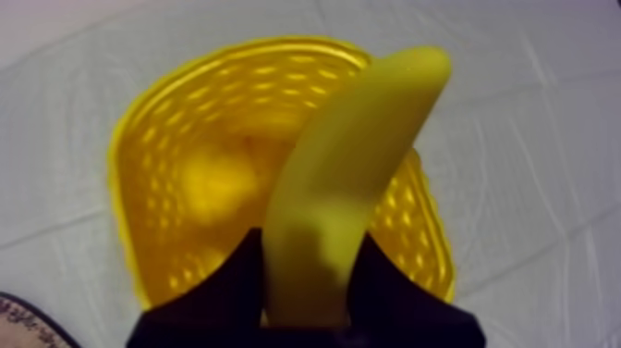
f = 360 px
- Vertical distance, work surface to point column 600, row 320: 0 cm
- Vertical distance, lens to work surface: 30 cm
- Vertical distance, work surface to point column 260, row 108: 2 cm
